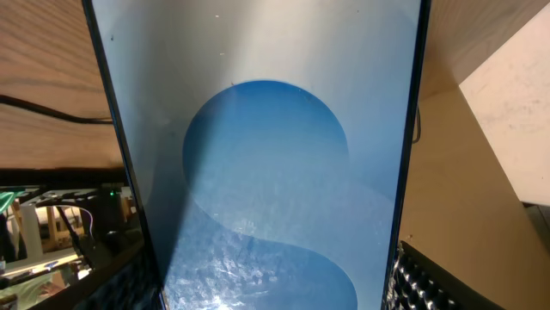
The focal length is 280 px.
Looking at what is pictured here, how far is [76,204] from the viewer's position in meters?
0.427

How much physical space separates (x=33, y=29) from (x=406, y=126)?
0.689 feet

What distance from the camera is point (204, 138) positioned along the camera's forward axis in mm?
67

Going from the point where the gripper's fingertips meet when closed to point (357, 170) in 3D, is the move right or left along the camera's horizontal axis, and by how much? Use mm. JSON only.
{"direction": "right", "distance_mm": 22}

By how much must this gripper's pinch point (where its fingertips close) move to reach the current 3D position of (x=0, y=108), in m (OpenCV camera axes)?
(-0.219, -0.071, 0.125)

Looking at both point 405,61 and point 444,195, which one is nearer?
point 405,61

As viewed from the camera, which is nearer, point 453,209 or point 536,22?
point 536,22

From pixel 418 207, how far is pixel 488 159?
0.745 ft

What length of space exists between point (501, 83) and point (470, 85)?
127mm

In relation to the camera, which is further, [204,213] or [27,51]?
[27,51]

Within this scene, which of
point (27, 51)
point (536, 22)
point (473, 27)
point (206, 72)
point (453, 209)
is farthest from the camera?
point (453, 209)

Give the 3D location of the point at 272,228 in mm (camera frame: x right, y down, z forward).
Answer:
(-1, 20, 75)

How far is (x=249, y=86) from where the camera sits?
0.064 meters

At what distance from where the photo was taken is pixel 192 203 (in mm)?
73

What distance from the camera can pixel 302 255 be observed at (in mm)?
78

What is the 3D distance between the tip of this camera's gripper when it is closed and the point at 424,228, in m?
0.829

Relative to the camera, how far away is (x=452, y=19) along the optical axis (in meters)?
0.355

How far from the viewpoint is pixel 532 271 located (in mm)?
702

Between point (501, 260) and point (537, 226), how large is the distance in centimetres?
12.4

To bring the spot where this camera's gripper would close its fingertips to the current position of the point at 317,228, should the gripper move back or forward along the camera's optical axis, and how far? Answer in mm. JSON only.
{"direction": "back", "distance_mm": 20}

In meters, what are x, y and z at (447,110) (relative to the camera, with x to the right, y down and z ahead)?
(0.499, -0.131, 0.812)

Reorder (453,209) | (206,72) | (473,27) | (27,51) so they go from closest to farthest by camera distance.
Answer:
(206,72)
(27,51)
(473,27)
(453,209)

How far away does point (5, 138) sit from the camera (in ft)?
0.855

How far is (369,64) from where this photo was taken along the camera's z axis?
0.206 ft

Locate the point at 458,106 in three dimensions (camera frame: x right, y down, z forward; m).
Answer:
(0.528, -0.142, 0.805)

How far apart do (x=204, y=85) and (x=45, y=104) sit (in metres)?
0.248

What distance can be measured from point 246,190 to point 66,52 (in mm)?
195
